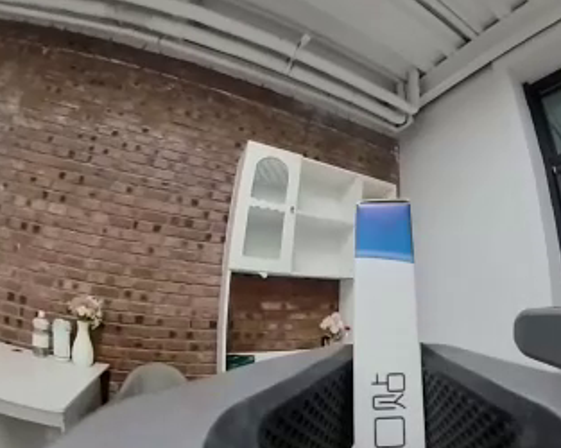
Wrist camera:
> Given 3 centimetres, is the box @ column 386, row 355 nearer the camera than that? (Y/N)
N.
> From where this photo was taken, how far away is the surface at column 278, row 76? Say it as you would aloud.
One hundred eighty-three centimetres.
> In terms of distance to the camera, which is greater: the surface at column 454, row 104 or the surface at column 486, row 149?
The surface at column 454, row 104.
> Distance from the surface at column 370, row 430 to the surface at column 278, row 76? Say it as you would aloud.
Two hundred eight centimetres.
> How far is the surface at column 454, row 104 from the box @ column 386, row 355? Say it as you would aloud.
Two hundred twenty-eight centimetres.
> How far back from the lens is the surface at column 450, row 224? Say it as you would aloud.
One hundred fifty-nine centimetres.
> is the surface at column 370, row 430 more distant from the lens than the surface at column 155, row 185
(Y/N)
N.
